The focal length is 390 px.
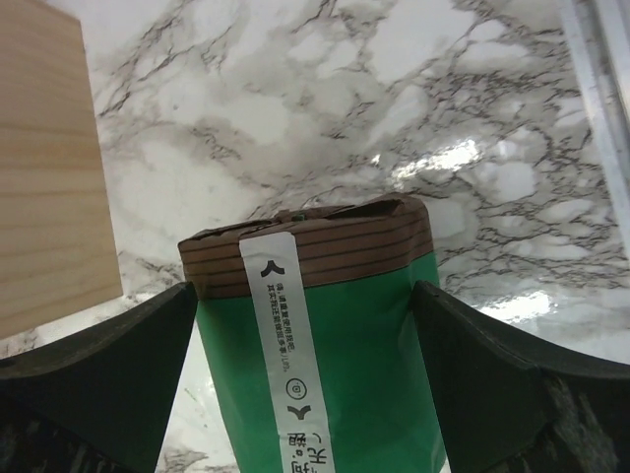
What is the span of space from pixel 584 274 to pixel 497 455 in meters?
0.168

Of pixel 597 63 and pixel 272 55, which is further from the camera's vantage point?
pixel 272 55

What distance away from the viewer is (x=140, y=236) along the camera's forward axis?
0.279 m

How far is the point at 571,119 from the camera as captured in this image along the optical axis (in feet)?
0.653

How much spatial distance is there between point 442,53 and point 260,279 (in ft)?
0.548

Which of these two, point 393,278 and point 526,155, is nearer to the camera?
point 393,278

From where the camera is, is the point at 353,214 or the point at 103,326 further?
the point at 353,214

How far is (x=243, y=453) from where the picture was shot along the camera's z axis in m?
0.148

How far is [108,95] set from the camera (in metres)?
0.271

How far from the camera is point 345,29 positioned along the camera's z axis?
0.732ft

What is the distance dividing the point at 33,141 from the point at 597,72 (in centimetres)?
31.9

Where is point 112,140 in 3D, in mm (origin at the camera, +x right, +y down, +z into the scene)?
(-147, -70, 275)

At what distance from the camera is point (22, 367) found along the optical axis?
0.235ft

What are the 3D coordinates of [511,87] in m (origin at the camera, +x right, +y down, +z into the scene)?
(0.103, -0.081, 0.204)

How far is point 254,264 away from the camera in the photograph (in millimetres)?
128

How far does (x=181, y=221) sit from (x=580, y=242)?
24.4 centimetres

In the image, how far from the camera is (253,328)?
133 millimetres

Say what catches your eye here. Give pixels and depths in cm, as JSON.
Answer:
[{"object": "dark green wrapped package", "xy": [325, 374], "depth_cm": 13.0}]
